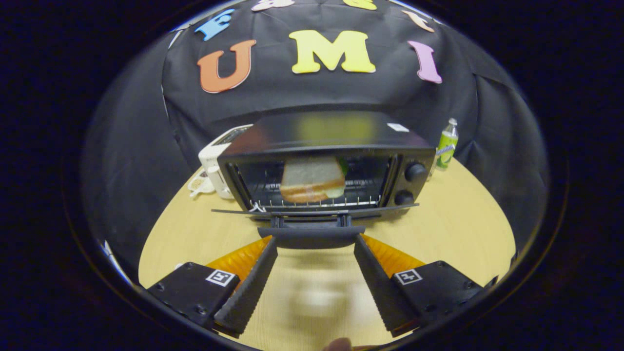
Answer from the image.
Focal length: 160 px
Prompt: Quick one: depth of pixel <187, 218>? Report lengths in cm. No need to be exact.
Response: 31 cm

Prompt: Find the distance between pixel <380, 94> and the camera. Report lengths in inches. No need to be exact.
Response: 21 in

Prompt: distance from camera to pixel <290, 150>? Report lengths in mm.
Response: 194 mm

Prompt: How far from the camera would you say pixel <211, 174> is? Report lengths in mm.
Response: 311 mm

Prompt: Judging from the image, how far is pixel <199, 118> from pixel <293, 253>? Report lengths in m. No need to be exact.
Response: 0.77 m

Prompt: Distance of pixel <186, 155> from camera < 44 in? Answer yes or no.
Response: Yes

